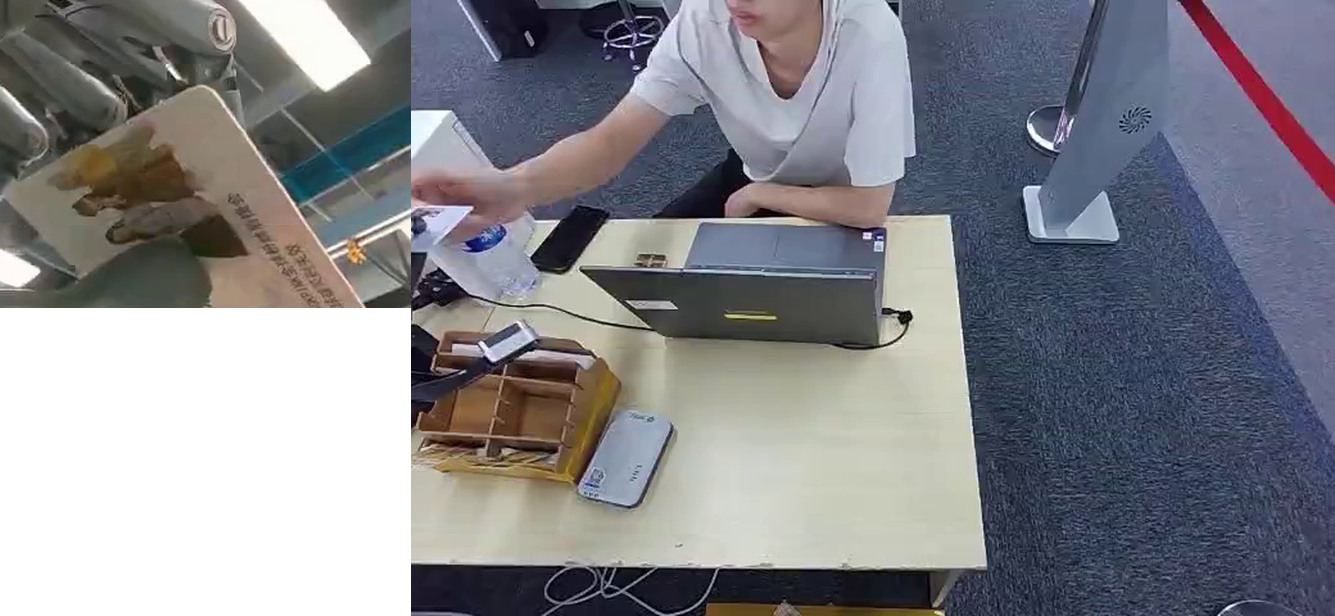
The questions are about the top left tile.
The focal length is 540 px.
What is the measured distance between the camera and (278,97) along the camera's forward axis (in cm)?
238.3

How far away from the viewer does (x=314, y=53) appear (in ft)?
5.997

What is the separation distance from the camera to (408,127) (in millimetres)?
2233

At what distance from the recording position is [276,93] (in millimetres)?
2401
